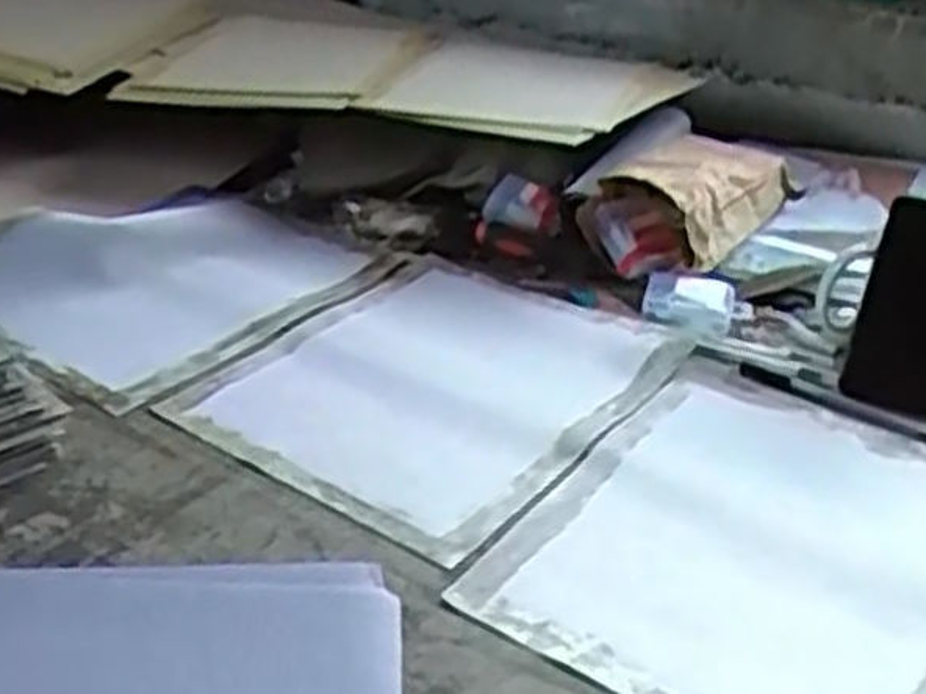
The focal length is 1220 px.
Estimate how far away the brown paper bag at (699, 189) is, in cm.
109.7
